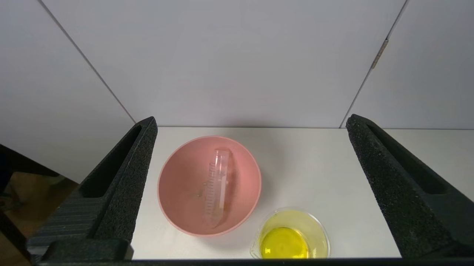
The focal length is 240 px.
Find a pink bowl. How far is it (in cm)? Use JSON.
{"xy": [183, 176], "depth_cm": 39.2}
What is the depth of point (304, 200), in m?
0.390
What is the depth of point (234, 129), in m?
0.471
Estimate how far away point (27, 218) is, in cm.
118.4
